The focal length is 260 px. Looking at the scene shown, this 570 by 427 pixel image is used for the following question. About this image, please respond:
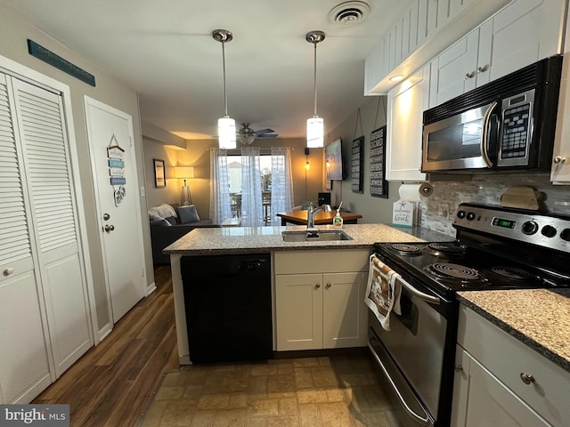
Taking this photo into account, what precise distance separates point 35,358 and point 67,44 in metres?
2.19

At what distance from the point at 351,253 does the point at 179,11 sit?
1.87 metres

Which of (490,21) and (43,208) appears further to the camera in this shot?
(43,208)

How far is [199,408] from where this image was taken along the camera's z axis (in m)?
1.56

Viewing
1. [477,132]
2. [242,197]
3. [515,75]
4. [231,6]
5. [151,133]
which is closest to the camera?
[515,75]

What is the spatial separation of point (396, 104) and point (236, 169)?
16.4 ft

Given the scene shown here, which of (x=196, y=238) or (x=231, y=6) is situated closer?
(x=231, y=6)

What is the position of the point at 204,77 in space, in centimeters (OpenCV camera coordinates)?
(-80, -134, 261)

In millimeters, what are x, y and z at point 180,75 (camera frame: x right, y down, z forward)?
(-1002, -1327, 2523)

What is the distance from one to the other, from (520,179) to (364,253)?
93cm

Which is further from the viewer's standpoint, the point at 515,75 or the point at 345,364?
the point at 345,364

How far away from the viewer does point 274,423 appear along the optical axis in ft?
4.78

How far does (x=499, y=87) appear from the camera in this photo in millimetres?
1087

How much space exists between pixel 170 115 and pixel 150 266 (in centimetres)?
230

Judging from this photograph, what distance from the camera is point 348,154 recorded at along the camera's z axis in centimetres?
439

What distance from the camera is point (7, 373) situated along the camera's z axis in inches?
58.3

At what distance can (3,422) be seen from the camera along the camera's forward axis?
4.52 feet

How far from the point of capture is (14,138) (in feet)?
5.15

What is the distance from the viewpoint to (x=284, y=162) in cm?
639

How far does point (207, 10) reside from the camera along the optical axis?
1.58m

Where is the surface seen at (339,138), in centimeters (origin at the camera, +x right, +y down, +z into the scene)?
(97, -133, 466)

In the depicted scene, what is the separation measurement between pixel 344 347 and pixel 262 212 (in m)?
4.77

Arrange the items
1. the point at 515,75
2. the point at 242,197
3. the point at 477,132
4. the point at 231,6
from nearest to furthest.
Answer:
the point at 515,75
the point at 477,132
the point at 231,6
the point at 242,197
